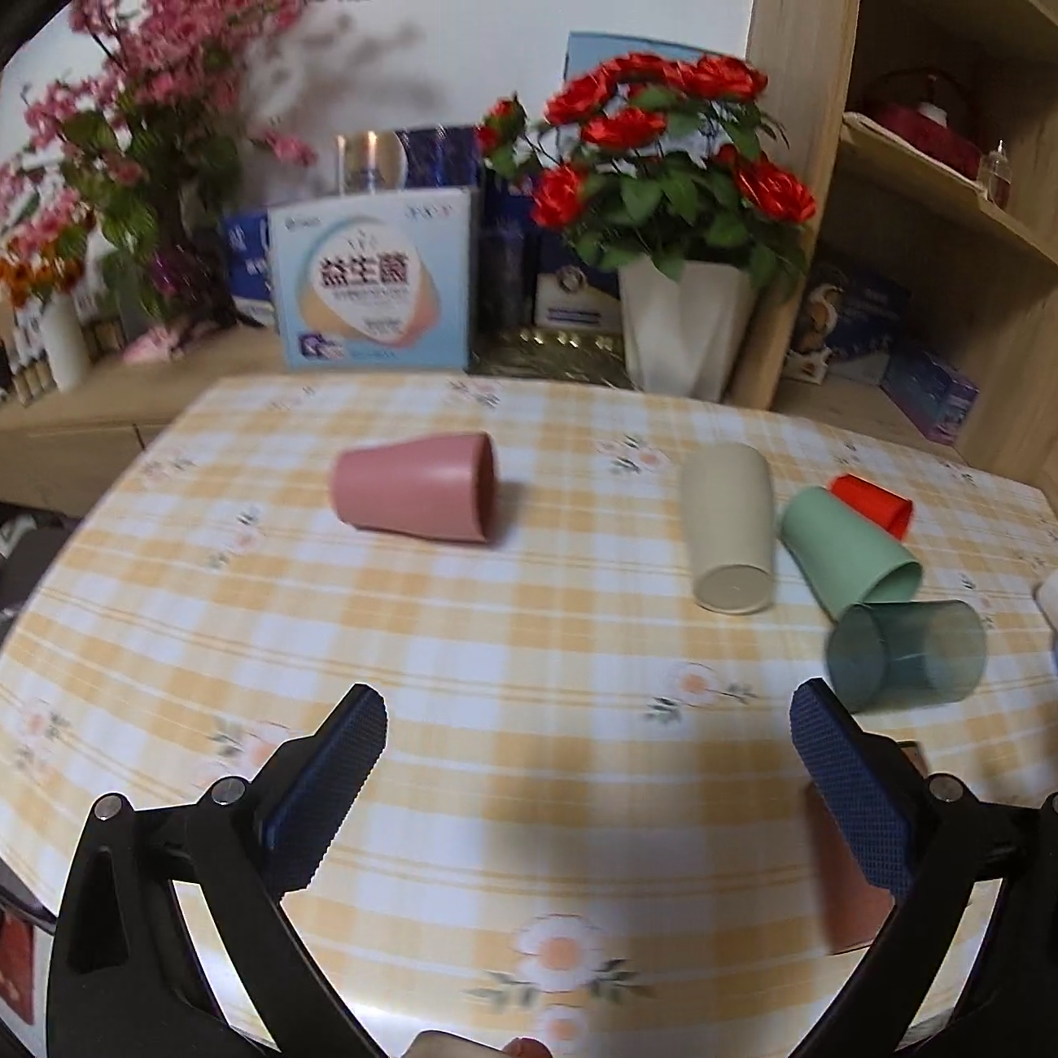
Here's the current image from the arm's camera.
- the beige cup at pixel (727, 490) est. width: 60 millimetres.
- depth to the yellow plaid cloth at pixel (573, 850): 200 millimetres.
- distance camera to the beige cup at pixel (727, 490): 319 millimetres.
